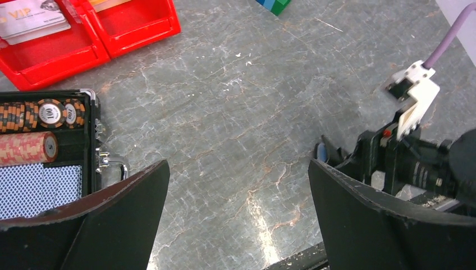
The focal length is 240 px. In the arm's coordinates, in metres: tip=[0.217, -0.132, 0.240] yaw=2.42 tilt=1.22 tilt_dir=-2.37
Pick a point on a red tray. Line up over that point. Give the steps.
Red tray: pixel (139, 18)
Spot straight below the gripper: (206, 198)
Gap right in the picture ≈ -0.132 m
Gap up in the picture ≈ 0.300 m
Picture right, in the arm's axes = (cos(yaw), sin(yaw)) = (cos(2.42), sin(2.42)) = (-0.751, 0.661)
Picture up, in the arm's axes = (-sin(yaw), cos(yaw)) = (-0.661, -0.751)
Move = gap right · picture right + gap up · picture up = -0.132 · (-0.751, 0.661) + 0.300 · (-0.661, -0.751) = (-0.099, -0.313) m
New position = tip + move = (0.217, -0.132) + (-0.099, -0.313) = (0.118, -0.445) m
Distance to move = √((-0.099)² + (-0.313)²) = 0.328 m
Already lined up (within 0.02 m)? 0.328 ≥ 0.02, so no
